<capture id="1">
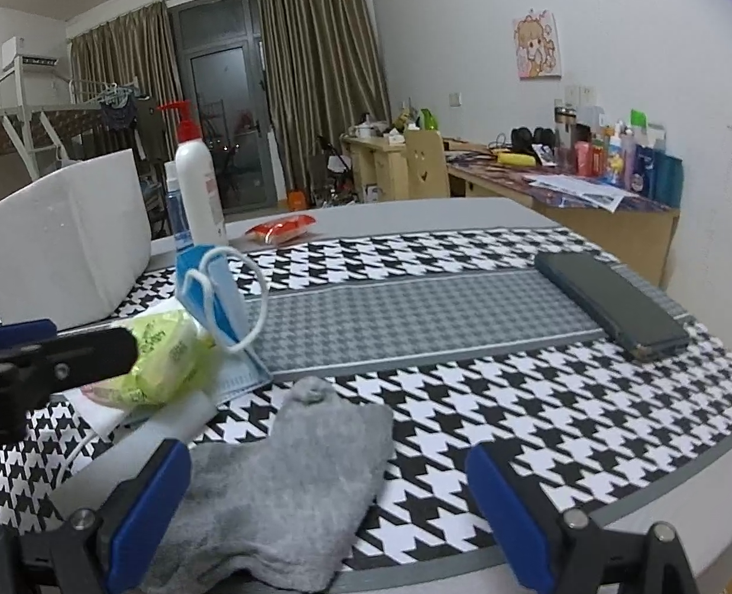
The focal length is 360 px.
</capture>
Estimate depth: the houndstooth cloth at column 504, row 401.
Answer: 17.8 centimetres
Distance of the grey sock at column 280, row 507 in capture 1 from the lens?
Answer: 11.7 centimetres
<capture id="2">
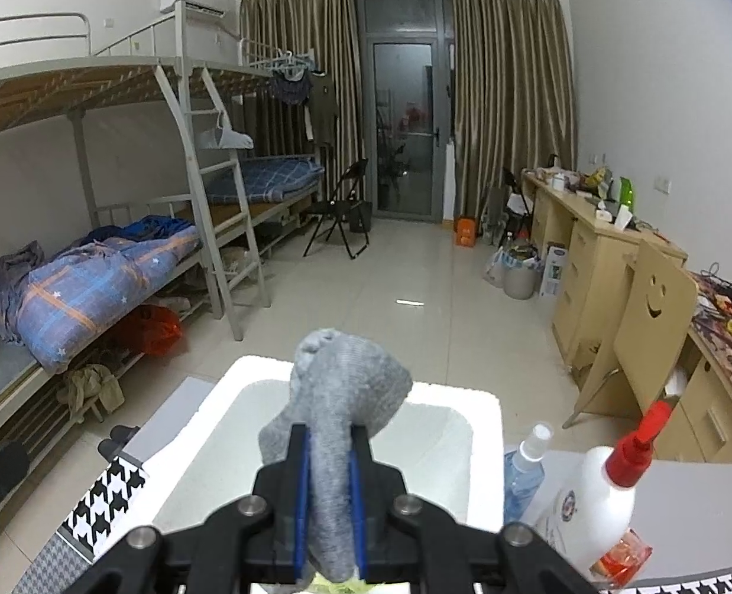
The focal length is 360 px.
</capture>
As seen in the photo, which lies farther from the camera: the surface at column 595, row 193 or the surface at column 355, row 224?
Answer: The surface at column 355, row 224
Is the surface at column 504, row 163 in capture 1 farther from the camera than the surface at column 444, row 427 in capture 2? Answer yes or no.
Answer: Yes
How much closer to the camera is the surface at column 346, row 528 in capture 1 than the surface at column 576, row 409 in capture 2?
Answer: 119.0 centimetres
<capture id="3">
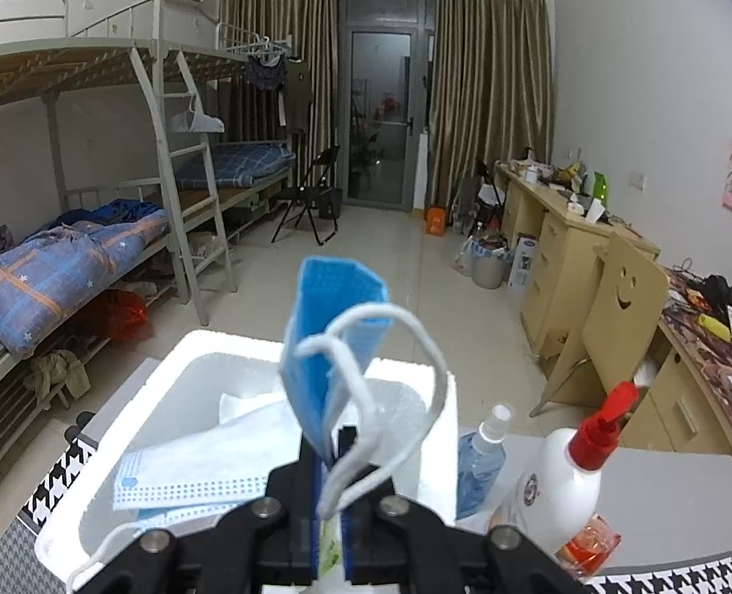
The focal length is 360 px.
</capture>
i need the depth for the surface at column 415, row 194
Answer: 359.2 centimetres
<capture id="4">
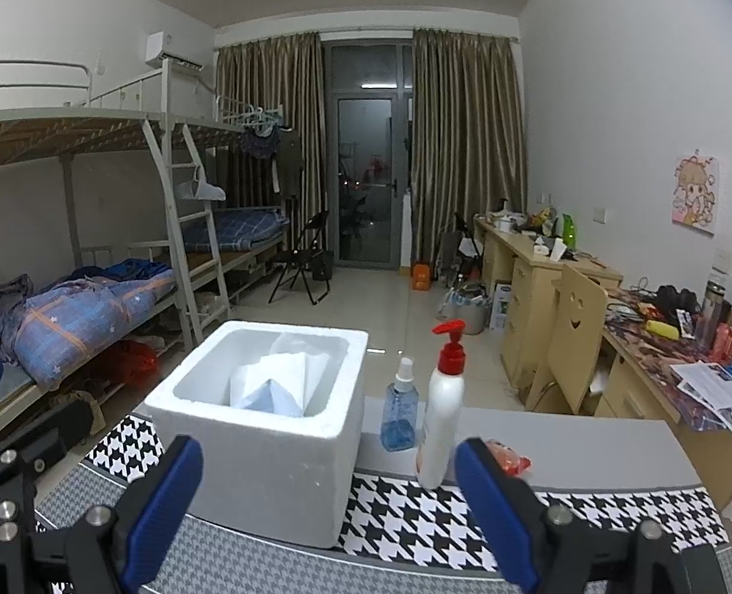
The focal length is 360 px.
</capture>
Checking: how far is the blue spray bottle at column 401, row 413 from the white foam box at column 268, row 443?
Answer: 21.4 centimetres
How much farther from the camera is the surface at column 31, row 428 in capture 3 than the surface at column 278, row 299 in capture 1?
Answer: 66.9 centimetres
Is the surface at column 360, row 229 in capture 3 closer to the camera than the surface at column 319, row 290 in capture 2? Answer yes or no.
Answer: No
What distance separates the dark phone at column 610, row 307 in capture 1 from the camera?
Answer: 23.6 centimetres
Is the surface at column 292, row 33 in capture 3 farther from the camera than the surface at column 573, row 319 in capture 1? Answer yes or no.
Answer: Yes
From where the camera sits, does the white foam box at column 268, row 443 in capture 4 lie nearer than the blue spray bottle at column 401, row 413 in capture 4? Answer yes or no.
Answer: Yes
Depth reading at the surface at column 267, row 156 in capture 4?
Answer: 281.2 centimetres
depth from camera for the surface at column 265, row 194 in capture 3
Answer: 307.9 centimetres
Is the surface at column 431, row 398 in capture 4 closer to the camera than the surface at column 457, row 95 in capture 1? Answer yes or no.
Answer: Yes
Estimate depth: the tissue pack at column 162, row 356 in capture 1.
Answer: 15.8 centimetres
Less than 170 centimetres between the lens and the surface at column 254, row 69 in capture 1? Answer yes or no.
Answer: No
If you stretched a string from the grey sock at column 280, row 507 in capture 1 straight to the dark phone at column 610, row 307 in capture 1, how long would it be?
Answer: 26.4 centimetres
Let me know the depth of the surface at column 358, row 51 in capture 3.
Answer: 304.9 centimetres
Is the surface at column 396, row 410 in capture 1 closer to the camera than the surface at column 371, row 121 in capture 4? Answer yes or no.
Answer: Yes
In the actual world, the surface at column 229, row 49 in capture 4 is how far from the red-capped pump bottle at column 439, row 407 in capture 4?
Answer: 449.5 centimetres
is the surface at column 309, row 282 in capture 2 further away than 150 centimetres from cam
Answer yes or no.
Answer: Yes
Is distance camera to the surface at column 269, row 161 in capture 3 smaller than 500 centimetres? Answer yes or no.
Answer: Yes
